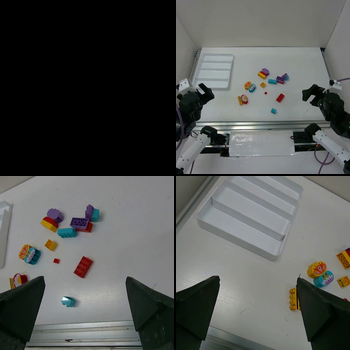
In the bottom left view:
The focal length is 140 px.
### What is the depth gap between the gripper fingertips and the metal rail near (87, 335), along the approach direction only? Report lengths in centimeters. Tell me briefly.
Estimated 2.0 cm.

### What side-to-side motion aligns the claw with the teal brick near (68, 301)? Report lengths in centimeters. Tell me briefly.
6.0 cm to the left or so.

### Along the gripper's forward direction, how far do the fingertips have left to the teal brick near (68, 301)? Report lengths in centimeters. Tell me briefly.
Approx. 10.0 cm.

